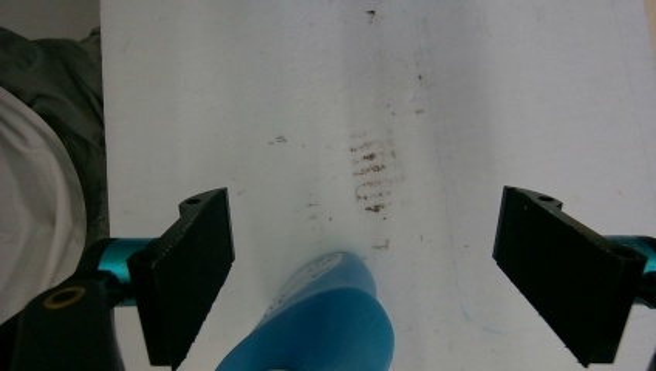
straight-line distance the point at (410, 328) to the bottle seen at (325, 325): 0.178 m
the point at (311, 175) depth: 0.297 m
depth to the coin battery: no coin battery visible
